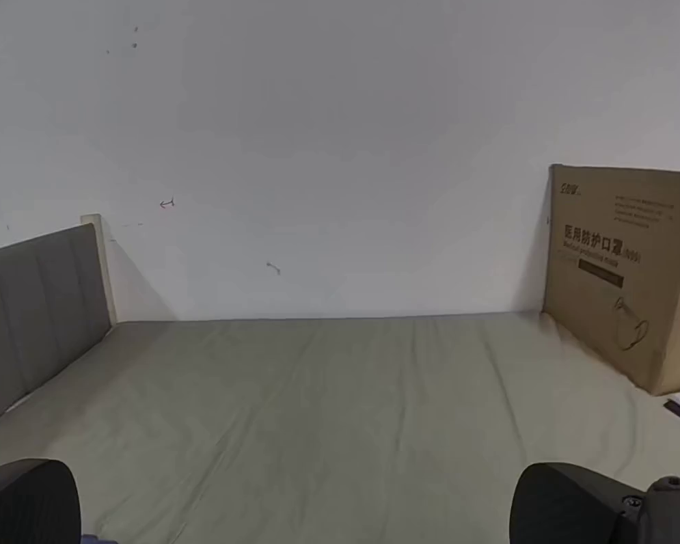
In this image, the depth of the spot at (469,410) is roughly 0.711 m.
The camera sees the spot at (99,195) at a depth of 1.115 m.
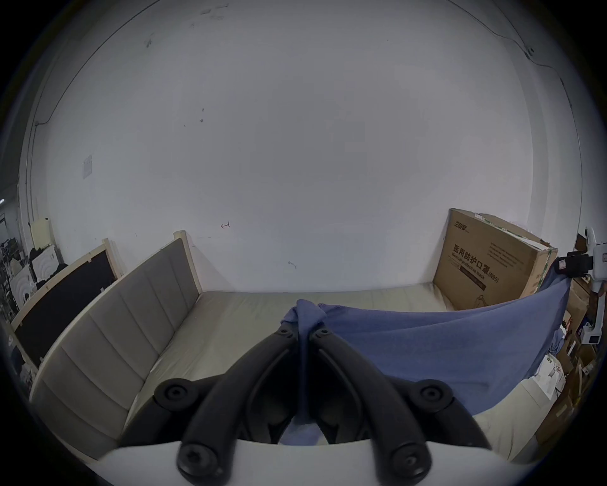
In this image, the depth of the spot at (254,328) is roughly 0.722 m.
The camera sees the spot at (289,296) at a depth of 0.938 m.
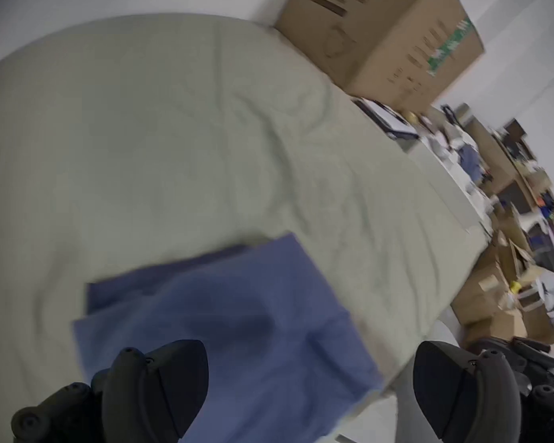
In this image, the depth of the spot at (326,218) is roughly 0.297 m.
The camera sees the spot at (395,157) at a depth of 0.494 m.
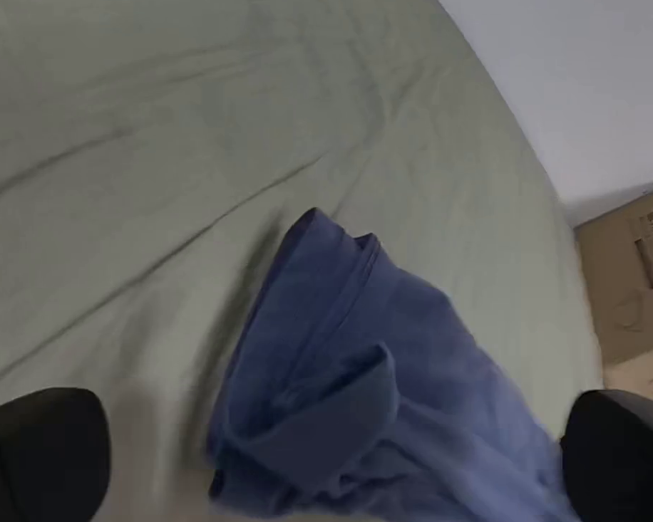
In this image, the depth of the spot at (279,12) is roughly 0.281 m.
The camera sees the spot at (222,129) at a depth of 0.197 m.
